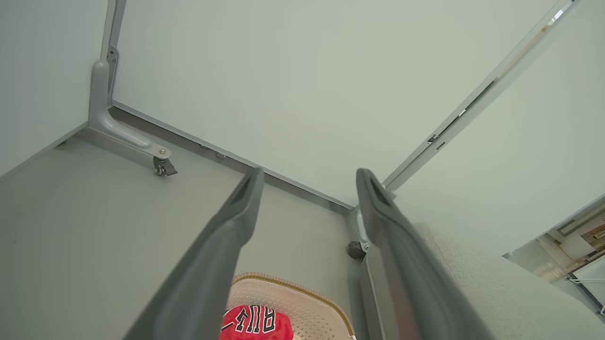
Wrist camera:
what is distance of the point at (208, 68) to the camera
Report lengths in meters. 0.633 metres
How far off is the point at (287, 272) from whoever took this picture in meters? 0.667 metres
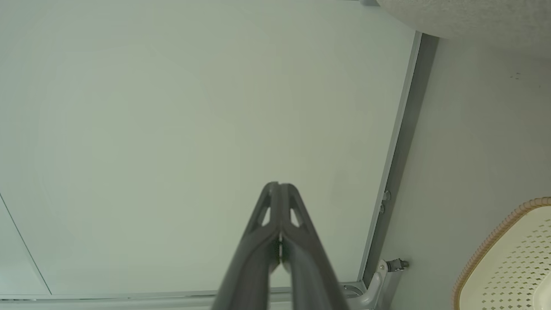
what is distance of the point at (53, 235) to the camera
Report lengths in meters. 0.871 metres
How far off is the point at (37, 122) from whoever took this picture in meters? 0.705 metres
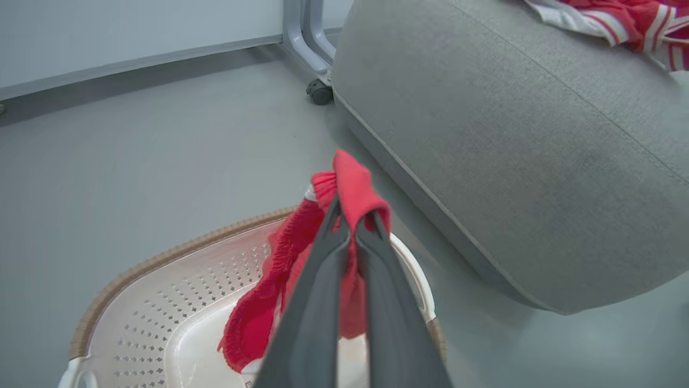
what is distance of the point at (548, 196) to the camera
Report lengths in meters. 0.282 metres
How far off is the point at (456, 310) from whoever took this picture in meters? 0.432 metres
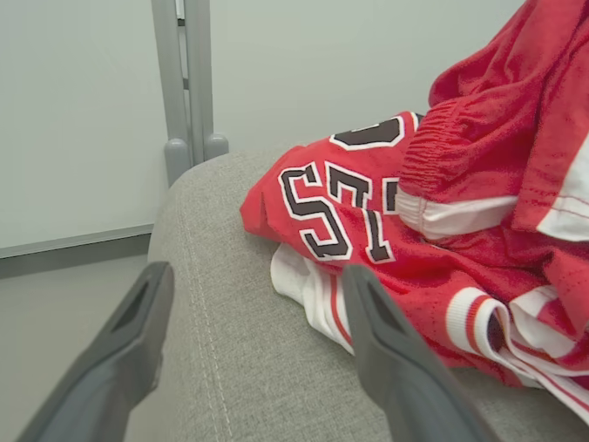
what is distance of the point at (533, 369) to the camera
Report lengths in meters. 0.170 metres
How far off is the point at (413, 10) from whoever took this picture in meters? 0.723 metres
